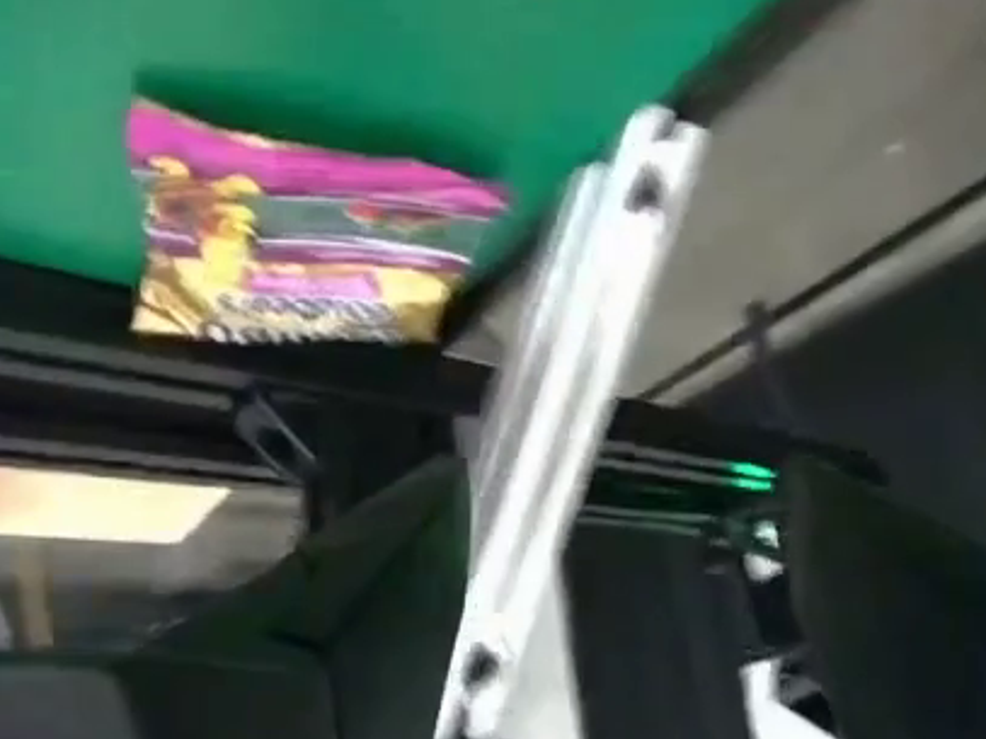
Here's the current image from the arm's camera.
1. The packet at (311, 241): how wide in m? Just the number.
0.083
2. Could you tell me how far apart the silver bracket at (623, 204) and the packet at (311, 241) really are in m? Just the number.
0.081
